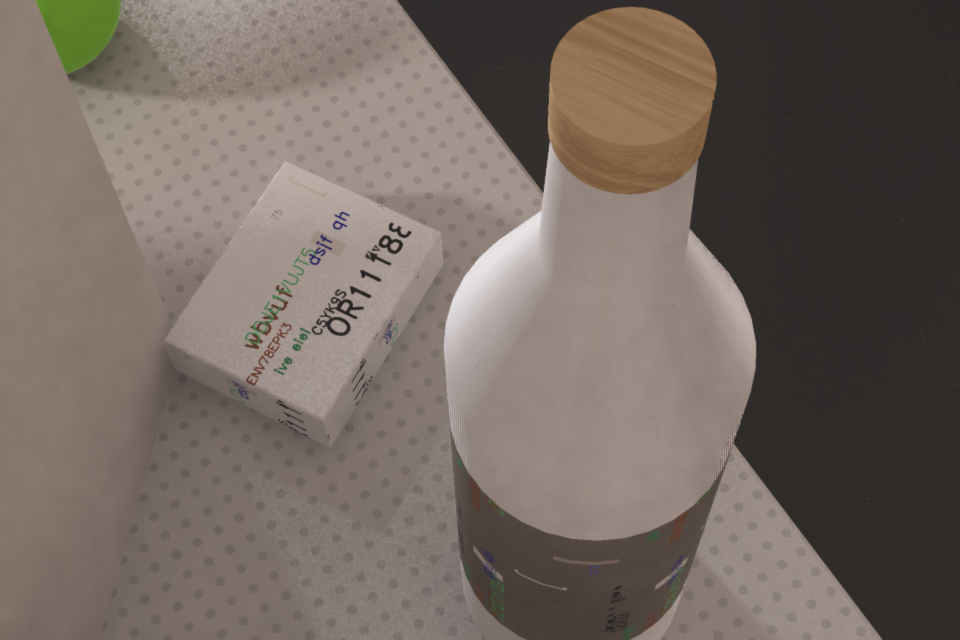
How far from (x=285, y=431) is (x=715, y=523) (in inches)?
6.17

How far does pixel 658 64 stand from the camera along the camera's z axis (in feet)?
0.97

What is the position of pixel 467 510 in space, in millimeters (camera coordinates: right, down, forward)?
(-3, 53, 454)

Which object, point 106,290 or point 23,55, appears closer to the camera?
point 23,55

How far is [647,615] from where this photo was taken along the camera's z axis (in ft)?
1.63

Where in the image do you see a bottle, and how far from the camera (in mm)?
(598, 354), 354 mm

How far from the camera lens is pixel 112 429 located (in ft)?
1.76

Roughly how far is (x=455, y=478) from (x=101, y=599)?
163 mm

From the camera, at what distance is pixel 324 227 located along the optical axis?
0.60 m

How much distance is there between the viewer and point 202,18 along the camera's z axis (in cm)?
67.0

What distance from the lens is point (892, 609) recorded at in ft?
4.33

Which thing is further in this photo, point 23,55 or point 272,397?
point 272,397

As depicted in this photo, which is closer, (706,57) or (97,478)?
(706,57)

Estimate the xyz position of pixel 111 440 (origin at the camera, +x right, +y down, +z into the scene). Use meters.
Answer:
(-0.121, 0.040, 0.537)

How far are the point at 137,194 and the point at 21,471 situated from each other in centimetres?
19.8

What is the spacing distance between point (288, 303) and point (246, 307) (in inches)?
0.59

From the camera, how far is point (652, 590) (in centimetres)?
47.2

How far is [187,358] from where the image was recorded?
0.58 meters
